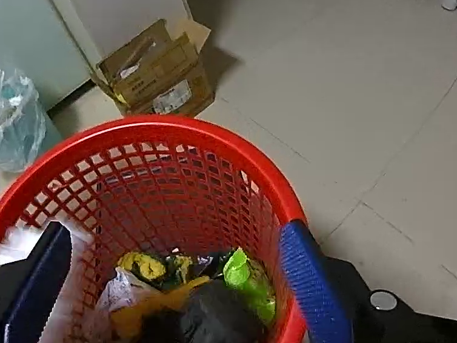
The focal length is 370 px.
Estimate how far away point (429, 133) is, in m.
0.853
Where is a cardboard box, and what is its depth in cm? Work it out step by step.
Pixel: (157, 74)
Edges: (93, 72), (202, 66)
Span in the image = √((202 − 93)² + (72 − 66)²) = 109 px
Actual span ≈ 32.2 cm
Distance from the camera = focal length × actual span / span in the image = 370 × 32.2 / 109 = 109.3 cm
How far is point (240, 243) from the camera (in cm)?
27.3
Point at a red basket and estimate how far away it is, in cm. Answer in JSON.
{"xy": [147, 184], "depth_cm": 27.4}
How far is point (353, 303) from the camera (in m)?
0.073
